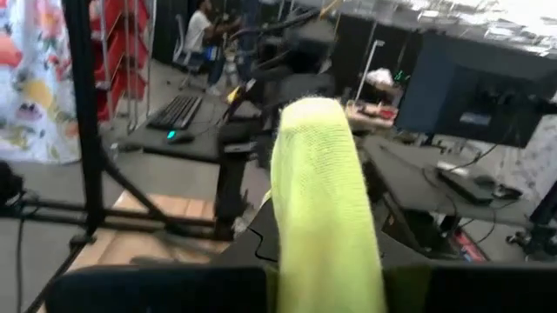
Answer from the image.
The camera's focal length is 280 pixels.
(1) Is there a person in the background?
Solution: Yes, a seated person.
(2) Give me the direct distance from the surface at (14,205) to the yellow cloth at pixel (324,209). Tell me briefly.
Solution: Approximately 104 cm.
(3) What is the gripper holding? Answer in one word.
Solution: Cloth
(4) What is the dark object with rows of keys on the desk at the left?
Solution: A computer keyboard
